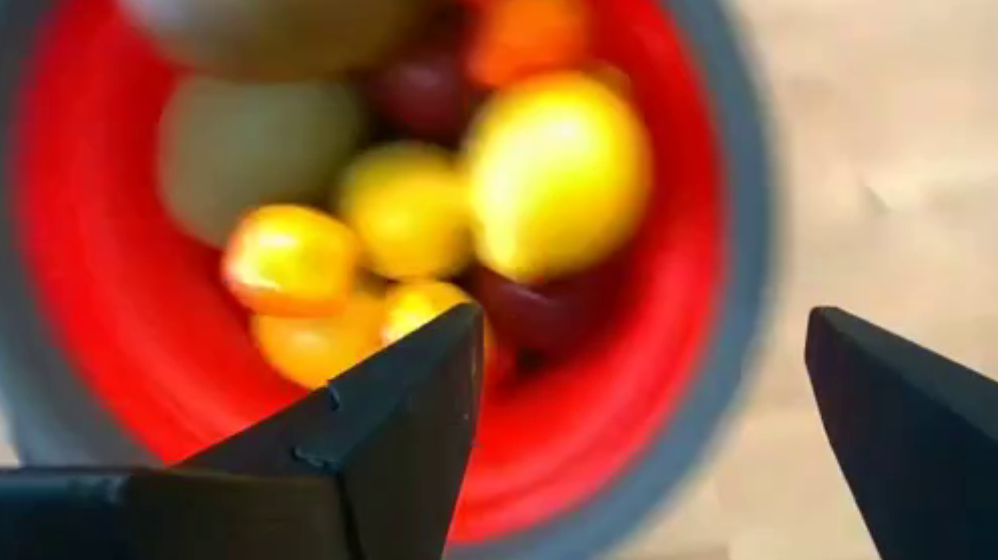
Measure the width of the fruit at pixel 555,145 from the image. (in centimetres) Roughly is fine. Digits only. Answer: 4
